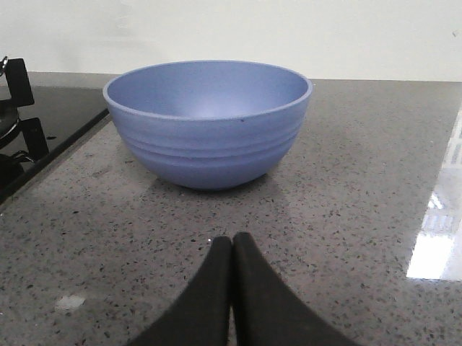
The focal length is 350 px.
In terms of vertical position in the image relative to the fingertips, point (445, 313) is further down.
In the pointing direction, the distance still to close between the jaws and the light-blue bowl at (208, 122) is 0.09 meters.
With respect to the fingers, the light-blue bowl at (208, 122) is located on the left.
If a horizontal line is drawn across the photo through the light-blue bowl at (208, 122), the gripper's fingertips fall below it.
